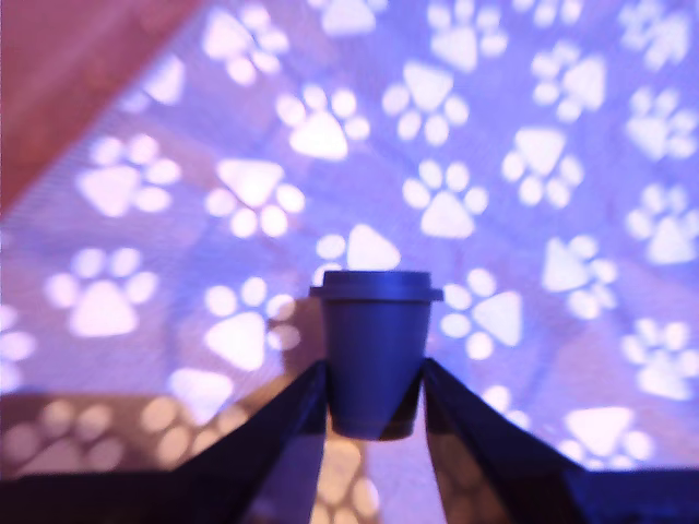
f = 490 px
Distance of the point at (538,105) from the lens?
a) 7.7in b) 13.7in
a)
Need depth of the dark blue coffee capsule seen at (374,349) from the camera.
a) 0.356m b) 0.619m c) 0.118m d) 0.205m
c)
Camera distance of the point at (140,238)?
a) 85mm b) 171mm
b)
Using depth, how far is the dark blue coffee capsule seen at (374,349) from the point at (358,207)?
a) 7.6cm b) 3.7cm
a)
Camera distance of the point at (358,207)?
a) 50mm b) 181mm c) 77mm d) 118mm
b)
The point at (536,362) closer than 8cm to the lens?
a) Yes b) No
b)
